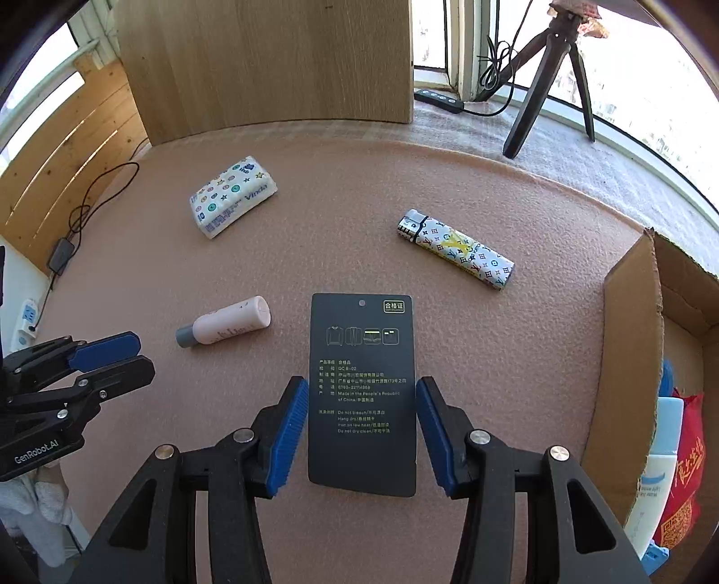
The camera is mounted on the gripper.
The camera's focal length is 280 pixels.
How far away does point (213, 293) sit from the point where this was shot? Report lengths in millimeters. Close to 192 millimeters.
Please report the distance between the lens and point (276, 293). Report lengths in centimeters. Depth: 18.3 centimeters.
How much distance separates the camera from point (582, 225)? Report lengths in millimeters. Looks like 172 millimeters.
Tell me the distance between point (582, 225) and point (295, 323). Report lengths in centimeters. The distance is about 24.4 centimeters.
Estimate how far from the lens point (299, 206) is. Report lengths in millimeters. 214 millimeters.
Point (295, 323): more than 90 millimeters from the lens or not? Yes.
